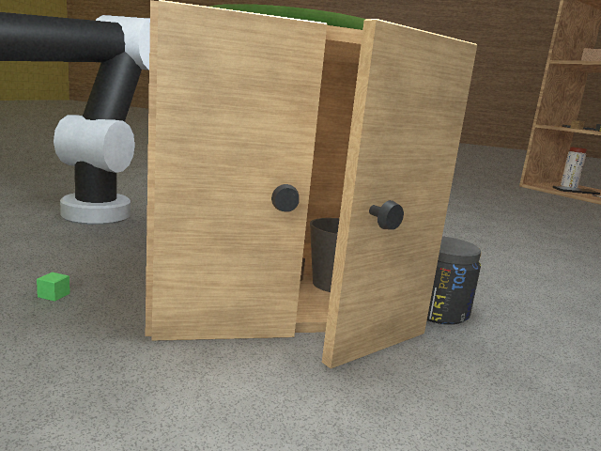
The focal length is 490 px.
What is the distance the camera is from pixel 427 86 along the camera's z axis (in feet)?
1.541

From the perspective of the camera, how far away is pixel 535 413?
458 millimetres

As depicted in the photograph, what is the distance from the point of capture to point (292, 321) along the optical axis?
542 millimetres

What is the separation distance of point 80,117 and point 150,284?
0.508 m

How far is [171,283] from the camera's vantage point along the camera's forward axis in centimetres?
49.8

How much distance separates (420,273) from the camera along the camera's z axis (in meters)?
0.548

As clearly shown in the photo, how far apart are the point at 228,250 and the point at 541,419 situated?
1.106 feet

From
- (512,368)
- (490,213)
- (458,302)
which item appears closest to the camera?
(512,368)

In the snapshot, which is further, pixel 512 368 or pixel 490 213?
pixel 490 213

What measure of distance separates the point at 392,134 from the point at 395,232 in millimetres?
102

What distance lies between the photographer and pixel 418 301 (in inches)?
22.08

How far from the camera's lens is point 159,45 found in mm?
434

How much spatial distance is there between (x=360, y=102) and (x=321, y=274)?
0.933 ft

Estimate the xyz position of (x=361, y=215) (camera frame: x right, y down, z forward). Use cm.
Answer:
(5.7, -0.9, 45.9)

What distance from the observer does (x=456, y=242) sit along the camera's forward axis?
2.116ft

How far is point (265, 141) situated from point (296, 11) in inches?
5.99

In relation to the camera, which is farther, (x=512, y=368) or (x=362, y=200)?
(x=512, y=368)

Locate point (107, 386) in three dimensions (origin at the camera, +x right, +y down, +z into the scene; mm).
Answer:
(-171, 143, 434)

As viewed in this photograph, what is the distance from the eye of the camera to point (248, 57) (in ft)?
1.488

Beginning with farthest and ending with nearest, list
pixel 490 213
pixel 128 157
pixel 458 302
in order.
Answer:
pixel 490 213, pixel 128 157, pixel 458 302

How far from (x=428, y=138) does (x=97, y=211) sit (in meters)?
0.626

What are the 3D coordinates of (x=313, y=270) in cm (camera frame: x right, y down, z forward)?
(1.7, 6.1, 66.8)
